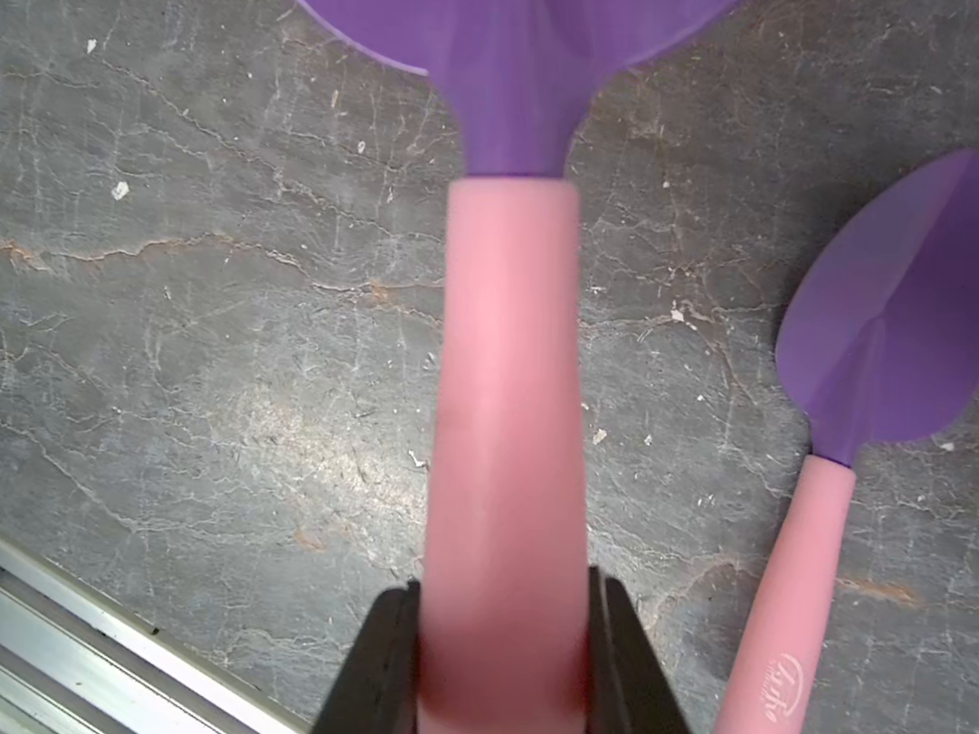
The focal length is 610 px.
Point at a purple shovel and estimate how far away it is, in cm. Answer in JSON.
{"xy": [896, 306], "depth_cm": 22.5}
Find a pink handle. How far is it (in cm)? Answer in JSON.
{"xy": [764, 710], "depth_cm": 20.6}
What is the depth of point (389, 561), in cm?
25.4
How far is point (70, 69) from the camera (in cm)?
26.3
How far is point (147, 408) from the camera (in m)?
0.264
